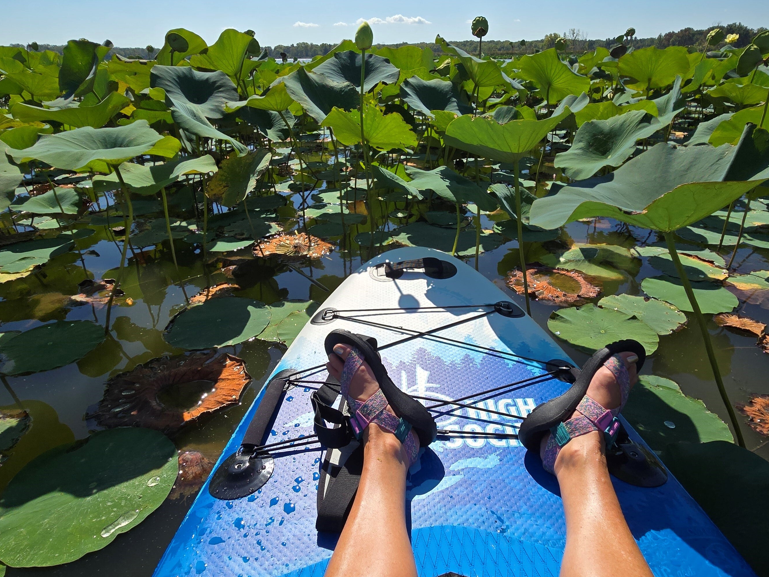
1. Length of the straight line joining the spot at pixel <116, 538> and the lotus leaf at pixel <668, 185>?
41.0 inches or so.
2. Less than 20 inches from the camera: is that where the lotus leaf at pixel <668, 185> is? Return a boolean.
false
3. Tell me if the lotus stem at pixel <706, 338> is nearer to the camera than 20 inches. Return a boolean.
false
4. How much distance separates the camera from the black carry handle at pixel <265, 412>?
Estimated at 34.6 inches.
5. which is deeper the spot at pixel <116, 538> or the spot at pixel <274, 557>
The spot at pixel <116, 538> is the farther one.
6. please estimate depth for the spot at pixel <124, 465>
The depth is 35.6 inches.
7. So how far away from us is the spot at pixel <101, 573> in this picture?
About 31.1 inches.
